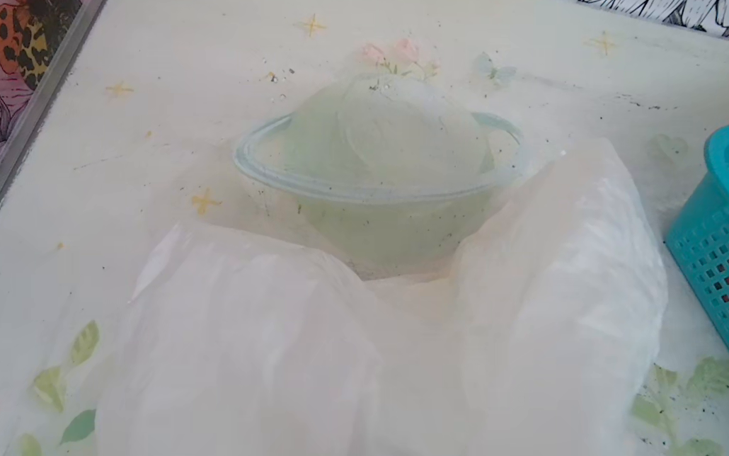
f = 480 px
If I drew a straight line from the surface at (44, 264) to the surface at (222, 120), how long would it be? -> 0.182 m.
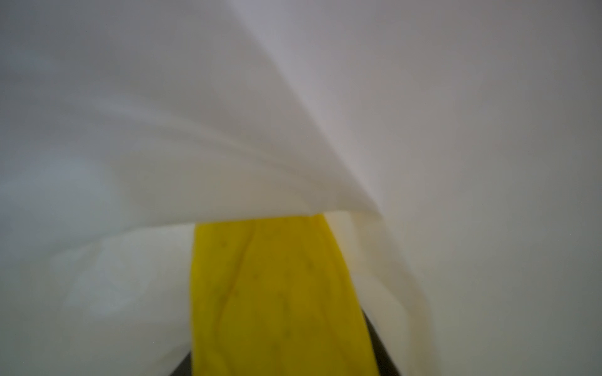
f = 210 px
If I drew a straight line from the surface at (272, 31) to the surface at (474, 177), how long would it be? -> 0.206 m.
